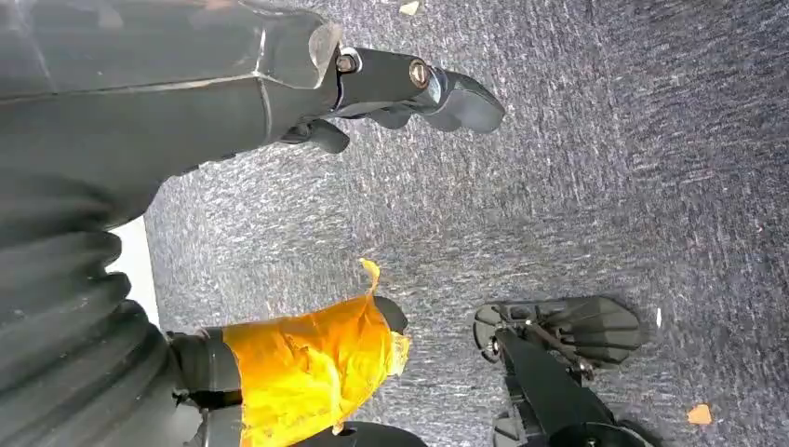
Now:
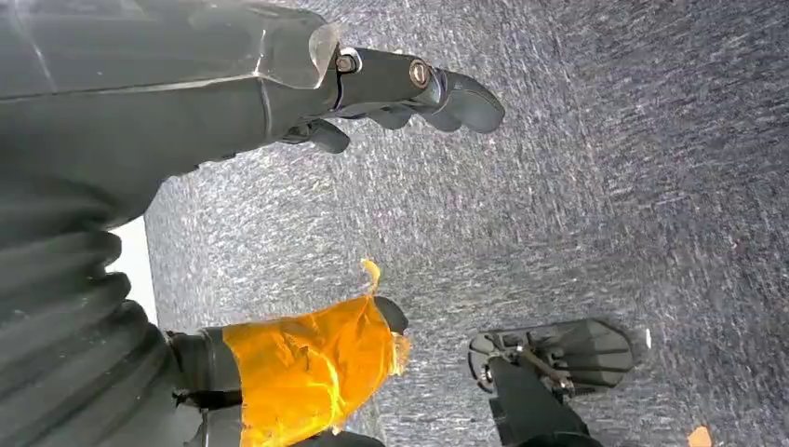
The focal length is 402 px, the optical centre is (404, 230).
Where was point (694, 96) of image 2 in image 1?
[737, 68]
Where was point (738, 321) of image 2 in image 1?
[753, 305]
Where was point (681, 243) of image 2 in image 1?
[703, 224]
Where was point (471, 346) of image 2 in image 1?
[476, 317]
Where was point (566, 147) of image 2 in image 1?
[590, 117]
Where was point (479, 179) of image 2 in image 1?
[495, 146]
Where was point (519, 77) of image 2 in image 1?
[546, 38]
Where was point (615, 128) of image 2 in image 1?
[646, 100]
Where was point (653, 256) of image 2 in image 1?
[672, 236]
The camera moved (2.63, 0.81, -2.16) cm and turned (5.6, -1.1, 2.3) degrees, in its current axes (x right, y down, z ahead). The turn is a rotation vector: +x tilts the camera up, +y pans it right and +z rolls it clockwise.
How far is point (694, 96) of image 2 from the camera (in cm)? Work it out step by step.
Match in image 1: (737, 68)
Lens distortion: small
With the camera's turn undone = (737, 68) rotated by (-5.6, 1.1, -2.3) degrees = (732, 97)
Shift in x = 732 - 694 = 38 px
Pixels from centre = 732 - 404 = 328 px
Depth = (focal length · move right - pixels from centre · move ahead) / shift = (402 · 2.63 - 328 · (-2.16)) / 38 = (1057.26 - (-708.48)) / 38 = 1765.74 / 38 = 46.5 cm
